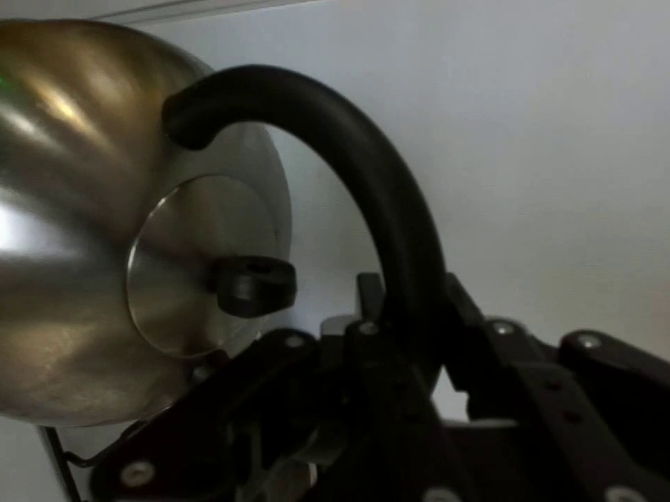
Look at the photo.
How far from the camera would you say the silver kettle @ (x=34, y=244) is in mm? approximately 156mm
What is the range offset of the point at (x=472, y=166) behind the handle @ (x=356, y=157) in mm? approximately 345mm
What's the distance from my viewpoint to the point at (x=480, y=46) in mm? approximately 445mm
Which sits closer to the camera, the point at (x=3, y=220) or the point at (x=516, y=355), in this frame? the point at (x=516, y=355)
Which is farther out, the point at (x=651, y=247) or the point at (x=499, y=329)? the point at (x=651, y=247)
